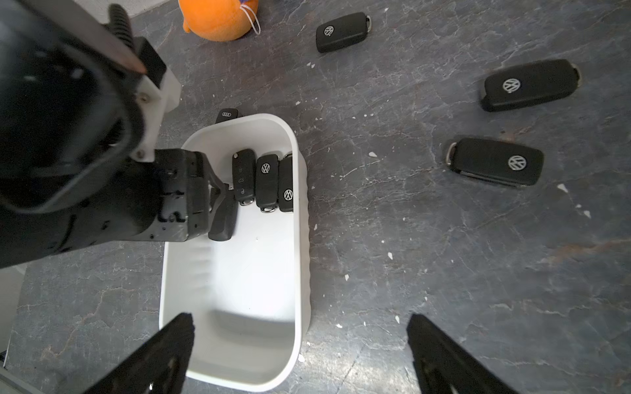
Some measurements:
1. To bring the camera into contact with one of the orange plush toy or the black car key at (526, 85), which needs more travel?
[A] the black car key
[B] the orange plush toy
[B] the orange plush toy
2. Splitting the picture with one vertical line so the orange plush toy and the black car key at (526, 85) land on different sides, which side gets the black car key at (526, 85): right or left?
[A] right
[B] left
[A] right
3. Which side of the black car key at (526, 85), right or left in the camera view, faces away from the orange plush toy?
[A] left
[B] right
[B] right
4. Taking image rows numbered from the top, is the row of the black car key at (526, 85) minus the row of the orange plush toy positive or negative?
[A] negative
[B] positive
[B] positive
